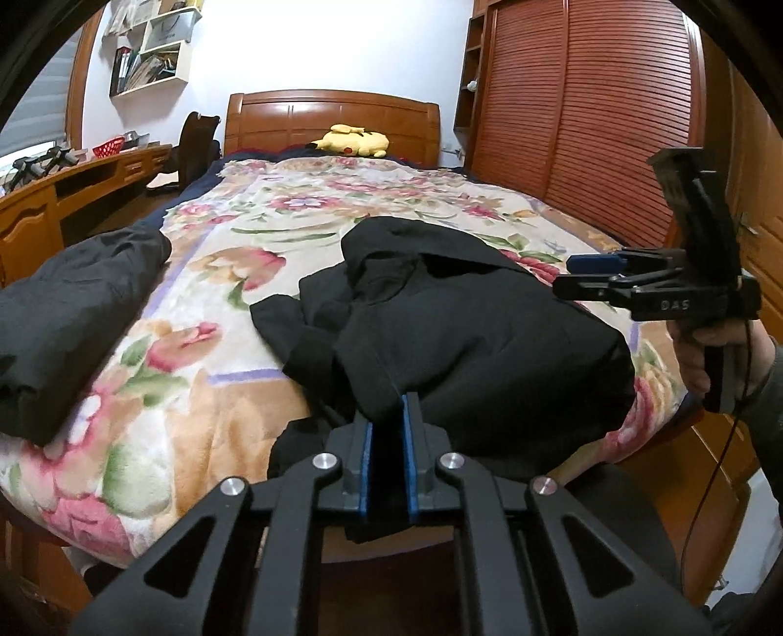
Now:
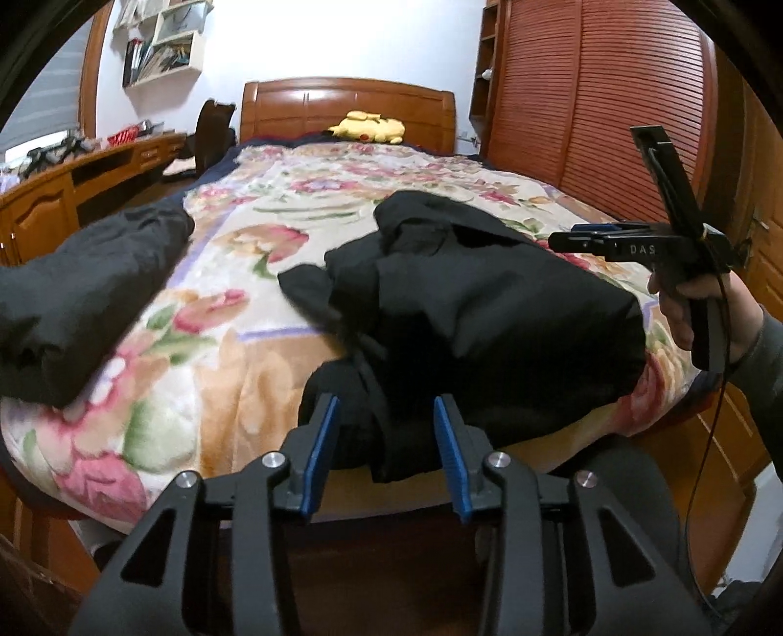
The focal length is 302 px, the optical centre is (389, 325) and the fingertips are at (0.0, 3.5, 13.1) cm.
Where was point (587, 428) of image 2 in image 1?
[575, 463]
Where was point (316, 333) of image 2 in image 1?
[286, 378]
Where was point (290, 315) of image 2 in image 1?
[261, 355]
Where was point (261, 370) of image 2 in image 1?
[231, 418]
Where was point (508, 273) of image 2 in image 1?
[483, 307]
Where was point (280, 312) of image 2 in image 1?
[251, 351]
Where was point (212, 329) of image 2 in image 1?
[184, 368]
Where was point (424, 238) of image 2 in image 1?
[389, 273]
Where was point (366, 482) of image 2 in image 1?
[341, 539]
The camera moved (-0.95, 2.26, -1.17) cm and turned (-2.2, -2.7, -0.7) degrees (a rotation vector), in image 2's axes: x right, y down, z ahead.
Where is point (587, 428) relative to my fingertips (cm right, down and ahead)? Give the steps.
In image 1: (575, 463)
Lens distortion: too large to triangulate
Depth by eye ≈ 20.1 cm
Right of the camera ≈ 16.5 cm
Down from the camera ≈ 8.6 cm
Offset = (right, down, depth) − fingertips = (16.5, 8.6, 20.1) − (0.0, 3.5, 13.1) = (16.5, 5.1, 7.0) cm
Would closing now pinch that exact spot? no
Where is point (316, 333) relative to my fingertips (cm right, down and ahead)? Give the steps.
In image 1: (286, 378)
Lens distortion: too large to triangulate
Depth by eye ≈ 23.1 cm
Right of the camera = (x − centre x) × depth ÷ focal length = (316 − 389) × 23.1 ÷ 302 = -5.6 cm
Down from the camera = (y − centre y) × depth ÷ focal length = (333 − 325) × 23.1 ÷ 302 = 0.6 cm
Offset = (right, down, depth) − fingertips = (-5.6, 0.6, 23.1) − (0.0, 3.5, 13.1) = (-5.6, -2.9, 10.0) cm
Would closing now pinch that exact spot? no
